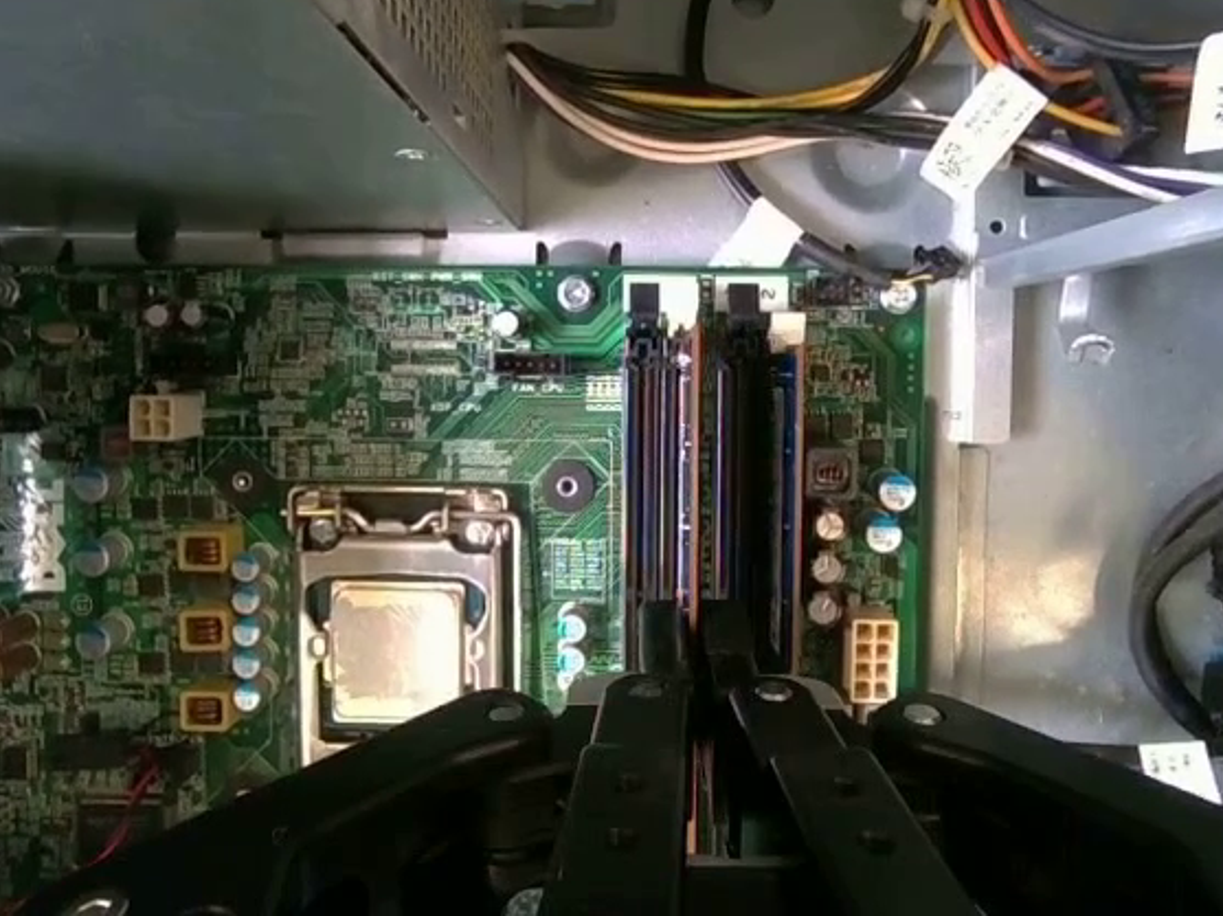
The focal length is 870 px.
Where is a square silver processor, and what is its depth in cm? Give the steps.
Pixel: (396, 664)
Opposite edges: (330, 653), (464, 653)
Size in pixels = 464 − 330 = 134 px
Physical size ≈ 3.0 cm
Distance from the camera = focal length × physical size ÷ size in pixels = 870 × 3.0 ÷ 134 = 19.5 cm
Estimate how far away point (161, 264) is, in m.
0.198
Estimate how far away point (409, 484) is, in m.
0.197
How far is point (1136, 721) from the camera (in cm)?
21.4
